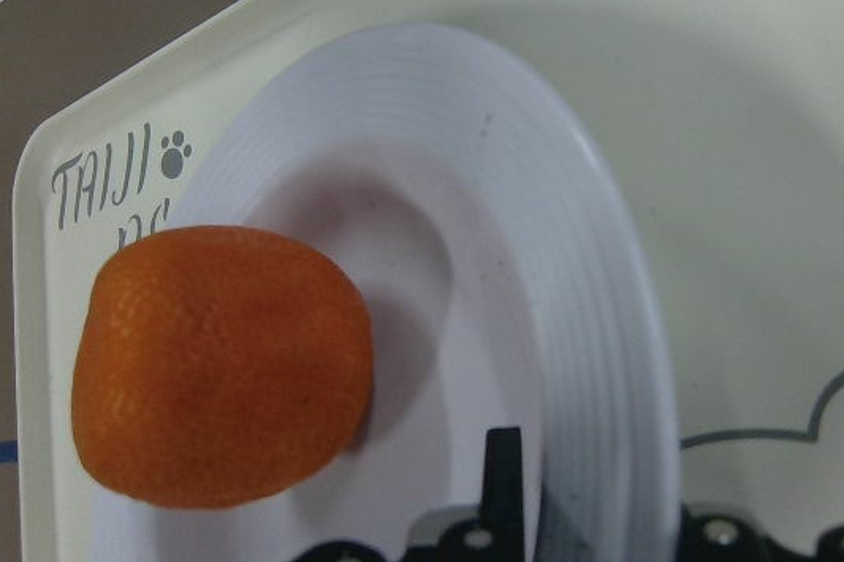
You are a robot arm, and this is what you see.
Is the fingertip distance to the plate seen at (407, 149) shorter than 2 inches? Answer yes or no. no
L/R offset to the orange seen at (222, 379) from the tips, in inches? Reply in plain English. 3.2 inches left to line up with the orange seen at (222, 379).
Vertical offset of the orange seen at (222, 379) w.r.t. gripper axis, gripper frame. [inches] Tell me briefly. Around 0.6 inches up, I think.
Report the distance the orange seen at (222, 379) lies ahead of the fingertips along the gripper's heading. [inches] Tell me briefly. 0.7 inches in the pointing direction.
